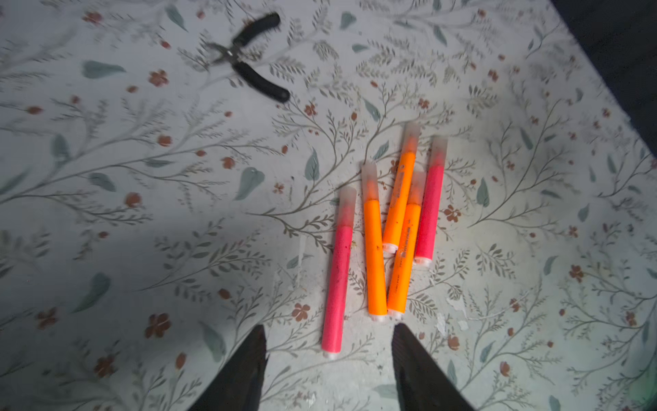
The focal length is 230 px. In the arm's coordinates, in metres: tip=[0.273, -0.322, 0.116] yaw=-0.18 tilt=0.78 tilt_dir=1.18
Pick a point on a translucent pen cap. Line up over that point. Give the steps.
Translucent pen cap: pixel (347, 193)
Going straight down, the gripper lands at: (300, 309)
Offset right in the picture ~ 0.041 m
Offset up in the picture ~ 0.096 m
Picture right, in the arm's axes = (cos(yaw), sin(yaw)) = (cos(-0.18), sin(-0.18)) = (0.984, -0.179)
Picture up, in the arm's axes = (-sin(yaw), cos(yaw)) = (0.179, 0.984)
Move = offset right * picture right + offset up * picture up = 0.041 * (0.984, -0.179) + 0.096 * (0.179, 0.984) = (0.058, 0.087) m
New position = tip + move = (0.273, -0.322) + (0.058, 0.087) = (0.331, -0.235) m
Length of the move = sqrt(0.058**2 + 0.087**2) = 0.105 m
Lined up before the move (within 0.02 m)? 0.105 >= 0.02, so no
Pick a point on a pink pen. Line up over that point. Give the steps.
Pink pen: pixel (439, 146)
Going straight down, the gripper lands at: (300, 309)
Offset right in the picture ~ 0.143 m
Offset up in the picture ~ 0.151 m
Picture right, in the arm's axes = (cos(yaw), sin(yaw)) = (cos(-0.18), sin(-0.18)) = (0.984, -0.179)
Picture up, in the arm's axes = (-sin(yaw), cos(yaw)) = (0.179, 0.984)
Move = offset right * picture right + offset up * picture up = 0.143 * (0.984, -0.179) + 0.151 * (0.179, 0.984) = (0.168, 0.123) m
New position = tip + move = (0.273, -0.322) + (0.168, 0.123) = (0.441, -0.199) m
Length of the move = sqrt(0.168**2 + 0.123**2) = 0.208 m
Lined up before the move (within 0.02 m)? 0.208 >= 0.02, so no
